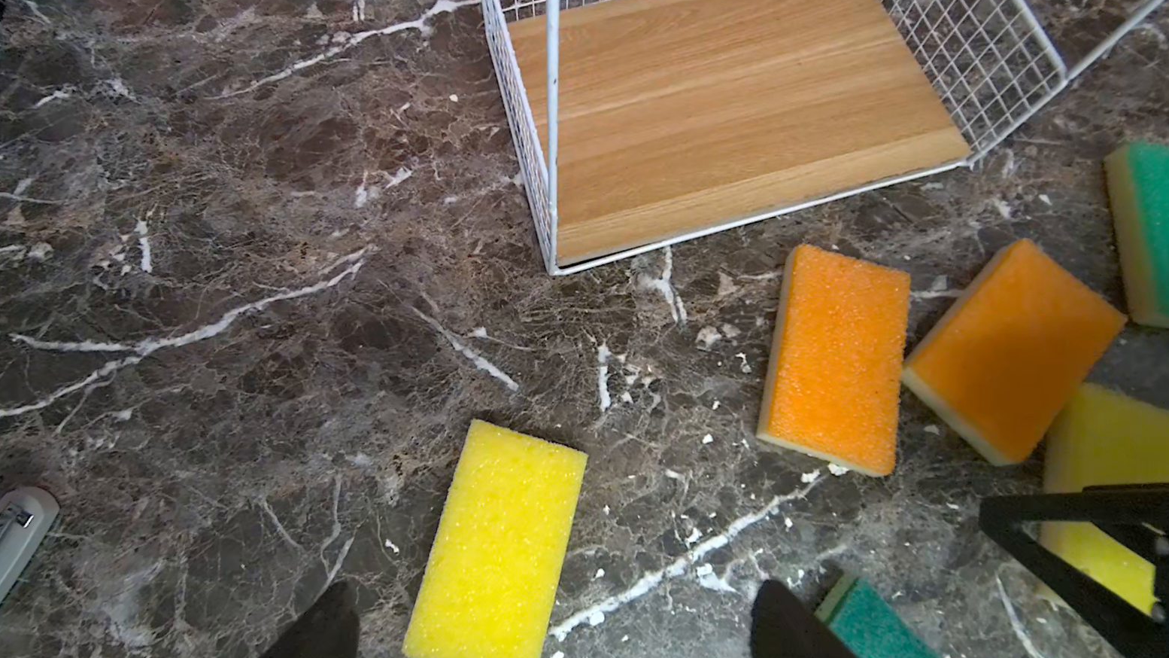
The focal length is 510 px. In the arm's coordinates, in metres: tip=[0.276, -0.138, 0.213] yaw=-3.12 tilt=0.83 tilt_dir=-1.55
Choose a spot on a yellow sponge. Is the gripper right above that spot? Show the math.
Yellow sponge: at (495, 558)
Spot straight below the gripper: (545, 556)
Offset right in the image: about -0.026 m
Offset up in the image: about 0.000 m
Image right, in the arm's axes = (cos(yaw), sin(yaw)) = (cos(-3.12), sin(-3.12)) = (-1.000, -0.022)
Image up, in the arm's axes = (-sin(yaw), cos(yaw)) = (0.022, -1.000)
Move = offset right * image right + offset up * image up = -0.026 * (-1.000, -0.022) + 0.000 * (0.022, -1.000) = (0.026, 0.001) m
Goal = tip + move = (0.276, -0.138) + (0.026, 0.001) = (0.302, -0.137) m
Length of the move = sqrt(0.026^2 + 0.001^2) = 0.026 m
Lined up (within 0.02 m)? 0.026 >= 0.02, so no
